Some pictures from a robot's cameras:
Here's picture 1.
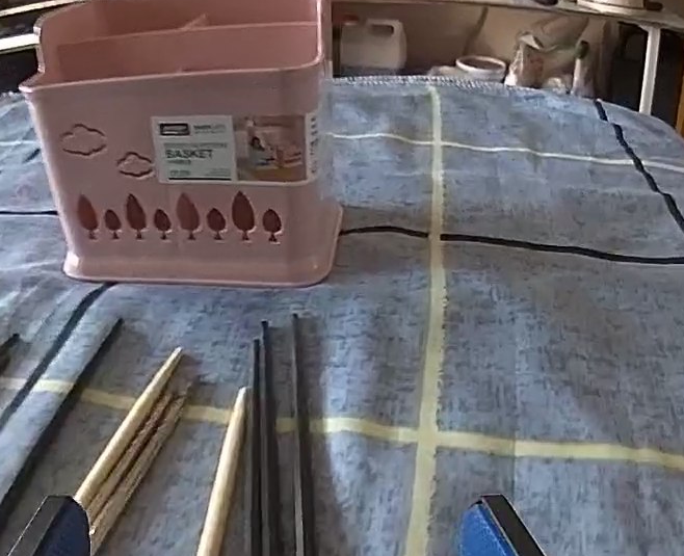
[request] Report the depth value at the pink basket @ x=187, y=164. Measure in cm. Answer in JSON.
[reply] {"result_cm": 29.2}
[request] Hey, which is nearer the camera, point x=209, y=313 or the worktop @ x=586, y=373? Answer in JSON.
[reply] {"result": "worktop @ x=586, y=373"}
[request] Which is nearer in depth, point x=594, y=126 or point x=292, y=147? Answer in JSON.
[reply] {"result": "point x=292, y=147"}
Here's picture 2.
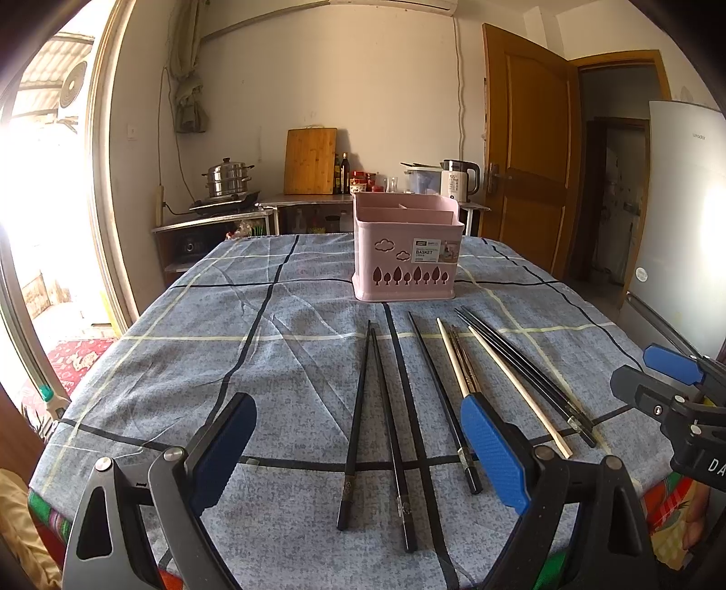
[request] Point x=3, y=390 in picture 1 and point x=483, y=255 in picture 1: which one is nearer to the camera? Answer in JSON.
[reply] {"result": "point x=3, y=390 in picture 1"}
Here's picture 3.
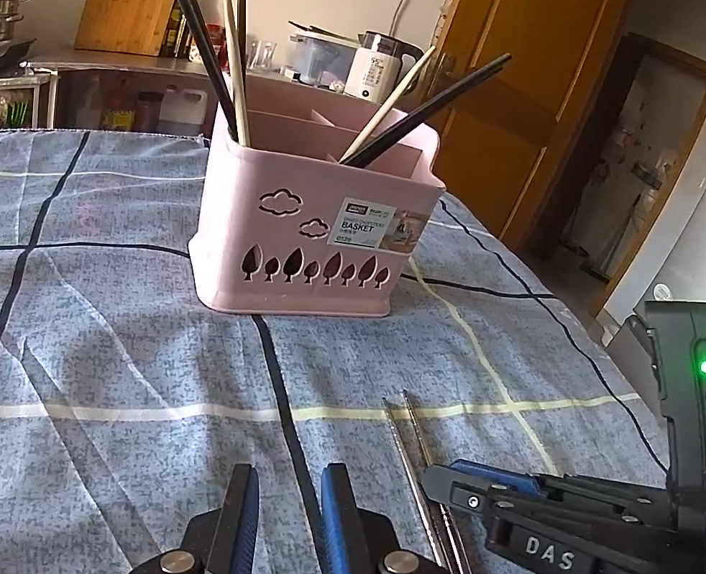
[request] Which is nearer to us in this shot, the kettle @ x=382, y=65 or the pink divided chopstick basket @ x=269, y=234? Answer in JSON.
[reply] {"result": "pink divided chopstick basket"}
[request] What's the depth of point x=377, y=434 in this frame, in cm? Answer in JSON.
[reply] {"result_cm": 23.4}
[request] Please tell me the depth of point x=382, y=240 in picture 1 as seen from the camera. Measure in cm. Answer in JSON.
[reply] {"result_cm": 35.0}
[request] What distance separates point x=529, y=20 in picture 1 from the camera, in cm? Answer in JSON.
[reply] {"result_cm": 149.6}
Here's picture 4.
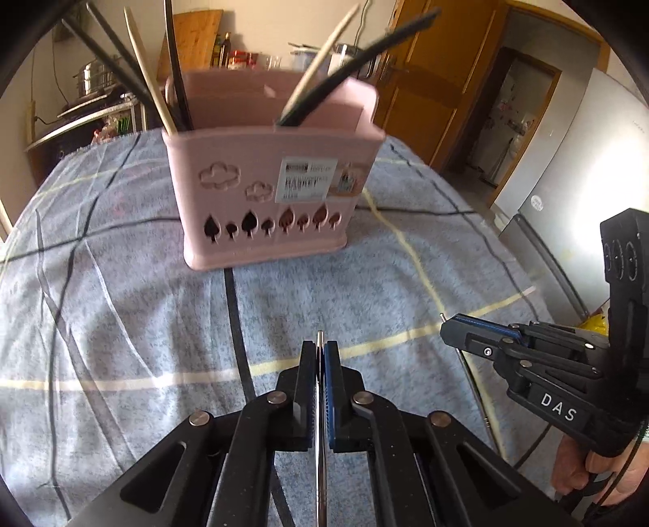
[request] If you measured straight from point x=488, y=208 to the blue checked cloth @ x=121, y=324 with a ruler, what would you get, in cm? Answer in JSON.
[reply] {"result_cm": 307.2}
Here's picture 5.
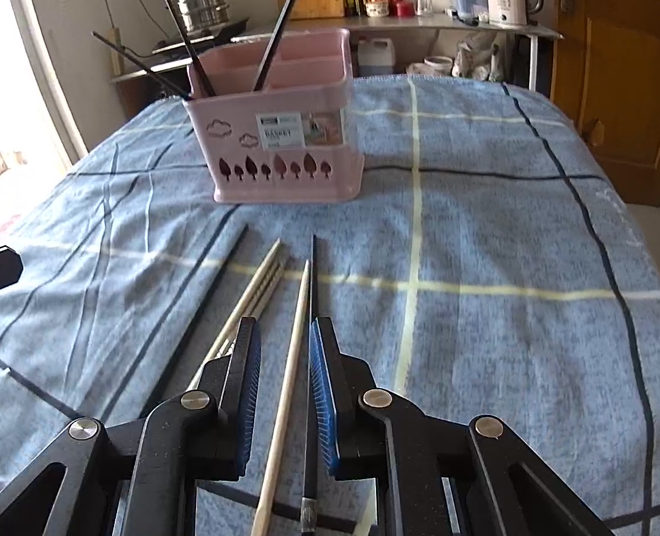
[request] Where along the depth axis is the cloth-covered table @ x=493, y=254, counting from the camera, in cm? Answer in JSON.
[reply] {"result_cm": 25.3}
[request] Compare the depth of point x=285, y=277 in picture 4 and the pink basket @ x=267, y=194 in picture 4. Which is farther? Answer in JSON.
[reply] {"result": "point x=285, y=277 in picture 4"}
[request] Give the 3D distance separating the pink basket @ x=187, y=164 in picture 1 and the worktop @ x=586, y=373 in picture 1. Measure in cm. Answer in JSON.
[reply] {"result_cm": 20.1}
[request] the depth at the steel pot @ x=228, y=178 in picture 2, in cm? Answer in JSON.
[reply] {"result_cm": 126.3}
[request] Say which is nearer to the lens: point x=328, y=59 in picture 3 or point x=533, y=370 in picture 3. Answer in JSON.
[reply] {"result": "point x=533, y=370 in picture 3"}
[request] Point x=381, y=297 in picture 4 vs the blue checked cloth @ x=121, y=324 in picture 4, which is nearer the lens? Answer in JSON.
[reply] {"result": "blue checked cloth @ x=121, y=324 in picture 4"}
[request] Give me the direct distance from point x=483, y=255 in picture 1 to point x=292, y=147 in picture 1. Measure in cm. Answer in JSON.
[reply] {"result_cm": 12.0}
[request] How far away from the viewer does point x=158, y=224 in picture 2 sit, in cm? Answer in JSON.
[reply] {"result_cm": 119.3}
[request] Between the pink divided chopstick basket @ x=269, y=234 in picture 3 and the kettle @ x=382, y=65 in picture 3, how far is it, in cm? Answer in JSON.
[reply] {"result_cm": 116.0}
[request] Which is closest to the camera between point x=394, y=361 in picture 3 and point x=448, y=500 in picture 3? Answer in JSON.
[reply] {"result": "point x=448, y=500 in picture 3"}
